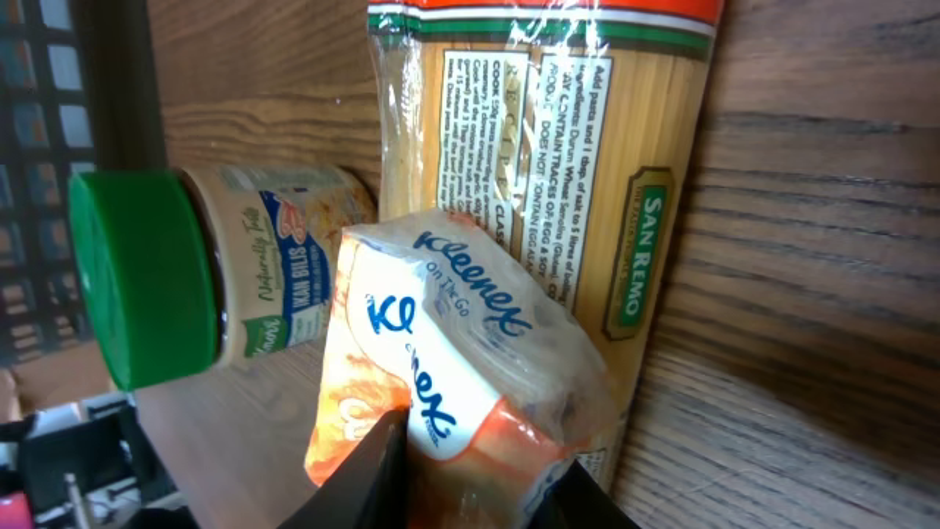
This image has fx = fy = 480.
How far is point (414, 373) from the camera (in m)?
0.079
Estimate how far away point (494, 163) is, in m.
0.090
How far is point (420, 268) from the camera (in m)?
0.081
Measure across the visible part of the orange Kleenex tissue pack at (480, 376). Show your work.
Real size: about 5.6 cm
Edges: (326, 352), (611, 398)
Apparent size = sqrt((611 - 326)^2 + (398 - 352)^2) = 289 px
